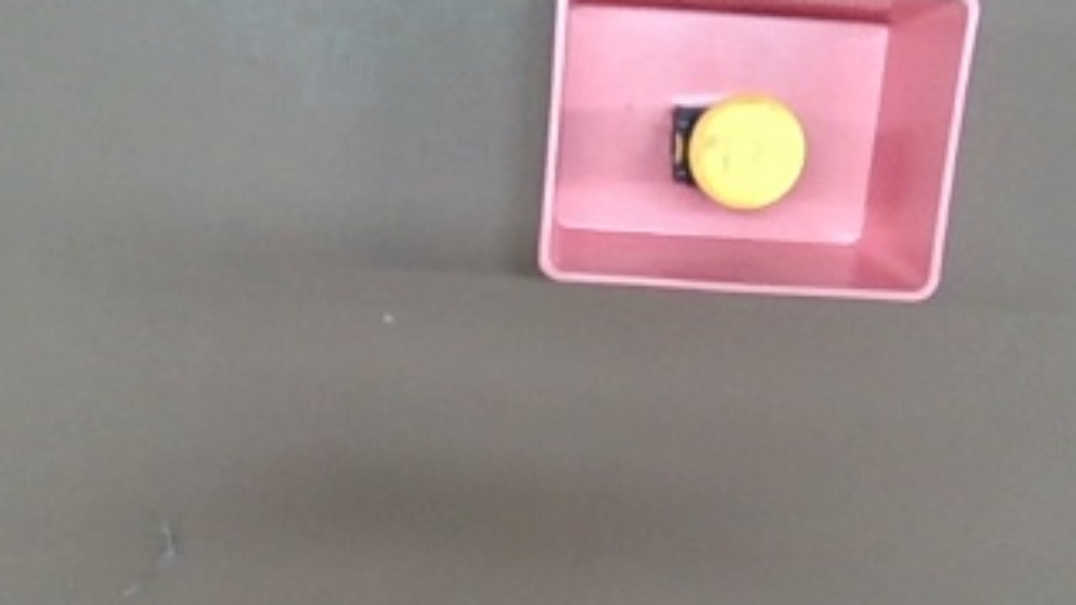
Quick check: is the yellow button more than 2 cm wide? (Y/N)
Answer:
Y
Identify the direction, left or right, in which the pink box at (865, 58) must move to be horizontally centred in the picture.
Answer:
left
